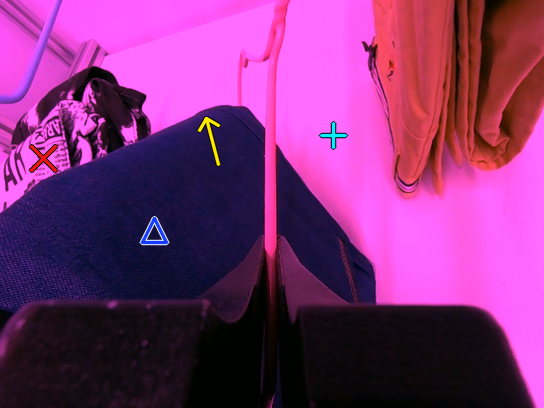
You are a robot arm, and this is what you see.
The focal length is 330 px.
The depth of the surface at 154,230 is 15.7 cm.
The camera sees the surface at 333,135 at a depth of 41.9 cm.
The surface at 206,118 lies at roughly 23.3 cm from the camera.
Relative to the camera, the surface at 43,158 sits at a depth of 32.4 cm.
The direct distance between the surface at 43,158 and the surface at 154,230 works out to 24.7 cm.
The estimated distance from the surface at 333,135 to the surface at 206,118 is 22.3 cm.
